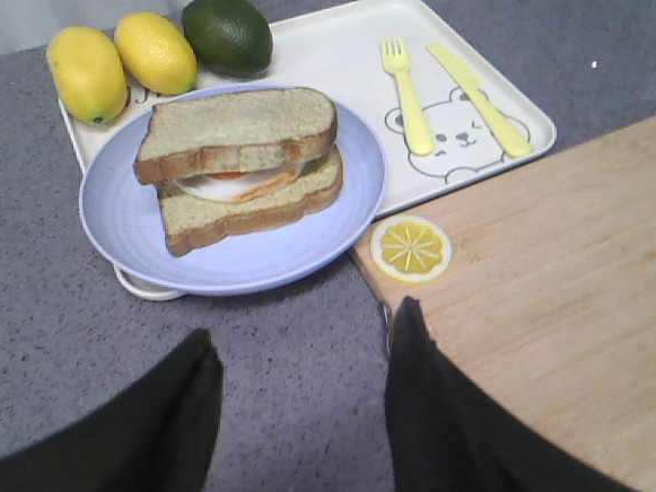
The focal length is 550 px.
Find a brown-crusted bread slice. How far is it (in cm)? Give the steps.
Location: (248, 130)
Opposite edges: (142, 145), (336, 118)
Span in pixels = sqrt((336 - 142)^2 + (145 - 118)^2) = 196 px
Real span ≈ 13.7 cm
Distance from the camera = focal length * real span / span in pixels = 550 * 13.7 / 196 = 38.4 cm
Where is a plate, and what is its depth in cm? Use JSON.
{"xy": [117, 208], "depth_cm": 41.7}
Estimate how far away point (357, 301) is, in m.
0.389
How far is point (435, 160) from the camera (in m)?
0.465
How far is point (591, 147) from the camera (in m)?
0.453
